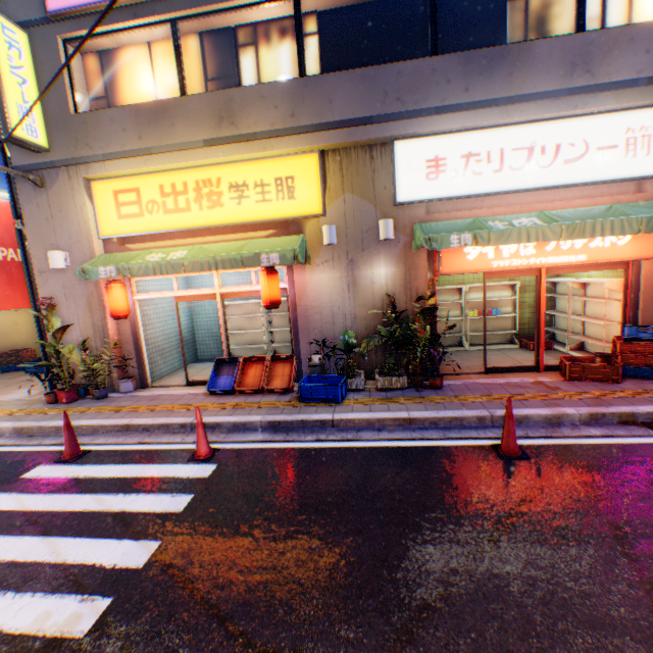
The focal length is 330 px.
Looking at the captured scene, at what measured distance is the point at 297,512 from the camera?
3922mm

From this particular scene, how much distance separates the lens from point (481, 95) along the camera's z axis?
6562mm

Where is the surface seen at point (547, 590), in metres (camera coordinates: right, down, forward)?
(1.87, 2.23, 2.76)

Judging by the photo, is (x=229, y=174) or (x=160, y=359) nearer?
(x=229, y=174)

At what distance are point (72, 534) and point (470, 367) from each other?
8.17 metres

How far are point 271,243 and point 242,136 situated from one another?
7.93 feet

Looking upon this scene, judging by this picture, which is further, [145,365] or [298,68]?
[145,365]

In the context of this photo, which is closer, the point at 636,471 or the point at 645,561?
the point at 645,561

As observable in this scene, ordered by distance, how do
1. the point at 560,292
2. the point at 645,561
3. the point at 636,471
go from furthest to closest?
the point at 560,292 → the point at 636,471 → the point at 645,561

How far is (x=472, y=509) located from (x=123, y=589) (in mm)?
3674

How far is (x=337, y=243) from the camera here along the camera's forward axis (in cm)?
762

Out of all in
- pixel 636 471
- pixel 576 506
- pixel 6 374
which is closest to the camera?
pixel 576 506

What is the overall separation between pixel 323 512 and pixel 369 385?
3976 millimetres

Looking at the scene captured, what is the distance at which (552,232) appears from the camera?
20.1ft

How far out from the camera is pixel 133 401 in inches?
307

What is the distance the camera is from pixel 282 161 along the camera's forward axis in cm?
733

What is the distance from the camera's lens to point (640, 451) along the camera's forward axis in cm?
459

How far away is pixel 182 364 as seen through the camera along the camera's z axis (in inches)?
423

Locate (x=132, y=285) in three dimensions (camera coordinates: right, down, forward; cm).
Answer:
(-502, -107, 844)

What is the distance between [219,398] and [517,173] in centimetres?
809

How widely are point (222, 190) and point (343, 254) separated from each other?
3.17 metres

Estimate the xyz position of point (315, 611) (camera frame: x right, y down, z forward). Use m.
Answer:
(-0.09, 2.39, 2.74)

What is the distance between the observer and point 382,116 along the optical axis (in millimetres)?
6836
